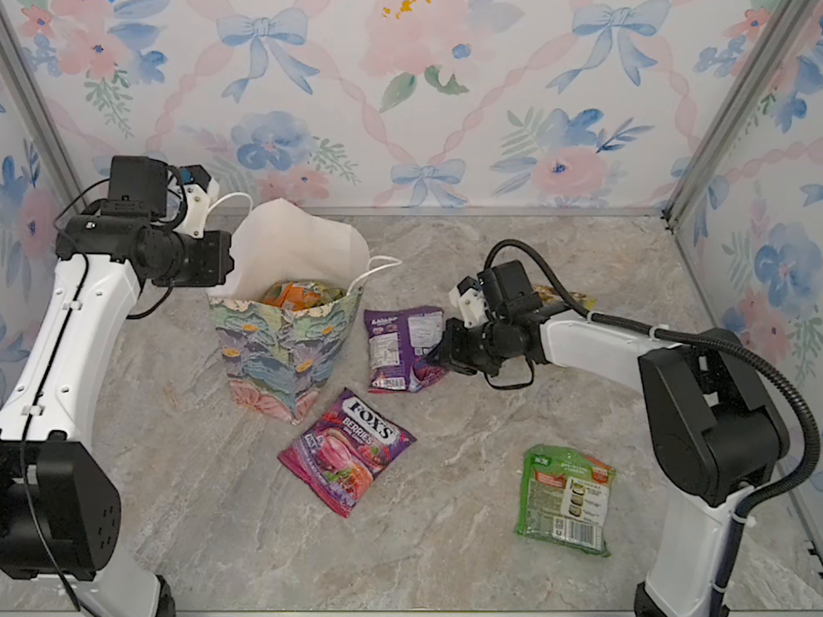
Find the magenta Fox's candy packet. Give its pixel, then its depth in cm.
(336, 460), 88.0 cm
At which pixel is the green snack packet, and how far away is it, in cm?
(566, 495), 87.4 cm
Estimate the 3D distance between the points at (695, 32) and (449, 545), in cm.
87.1
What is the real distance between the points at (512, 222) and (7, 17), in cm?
93.5
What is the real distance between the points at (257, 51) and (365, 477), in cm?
68.4
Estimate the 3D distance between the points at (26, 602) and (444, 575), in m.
0.539
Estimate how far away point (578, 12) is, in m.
0.963
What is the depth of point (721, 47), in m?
1.004
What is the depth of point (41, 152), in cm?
110.8
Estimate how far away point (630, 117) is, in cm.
110.8
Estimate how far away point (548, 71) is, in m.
1.043
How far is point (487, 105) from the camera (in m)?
1.088
